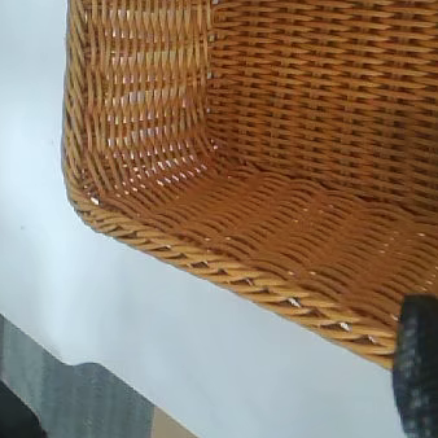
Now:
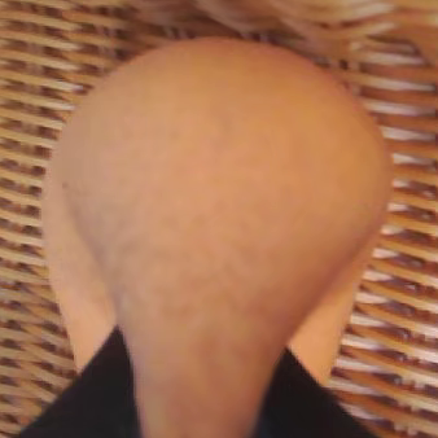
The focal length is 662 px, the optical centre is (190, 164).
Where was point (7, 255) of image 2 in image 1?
[281, 81]
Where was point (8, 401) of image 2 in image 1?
[283, 158]
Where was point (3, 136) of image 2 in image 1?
[277, 17]
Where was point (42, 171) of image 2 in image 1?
[298, 34]
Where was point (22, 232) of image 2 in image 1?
[288, 67]
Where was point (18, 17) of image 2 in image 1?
out of view
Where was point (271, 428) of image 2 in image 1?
on the gripper
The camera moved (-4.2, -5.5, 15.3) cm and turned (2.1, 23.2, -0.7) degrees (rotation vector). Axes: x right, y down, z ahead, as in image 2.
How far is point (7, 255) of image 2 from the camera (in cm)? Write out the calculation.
Match in image 1: (281, 81)
Lens distortion: small
With the camera's turn undone = (281, 81) rotated by (-2.1, -23.2, 0.7) degrees = (9, 103)
Shift in y = 103 − 255 = -152 px
Pixels from centre = 103 − 164 = -61 px
Depth = (focal length × move down − pixels from centre × move ahead) / shift = (662 × (-5.5) − (-61) × 15.3) / (-152) = (-3641 − (-933.3)) / (-152) = -2707.7 / (-152) = 17.8 cm
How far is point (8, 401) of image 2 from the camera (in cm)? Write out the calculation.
Match in image 1: (283, 158)
Lens distortion: small
With the camera's turn undone = (283, 158) rotated by (-2.1, -23.2, 0.7) degrees = (10, 182)
Shift in y = 182 − 401 = -219 px
Pixels from centre = 182 − 164 = 18 px
Depth = (focal length × move down − pixels from centre × move ahead) / shift = (662 × (-5.5) − 18 × 15.3) / (-219) = (-3641 − 275.4) / (-219) = -3916.4 / (-219) = 17.9 cm
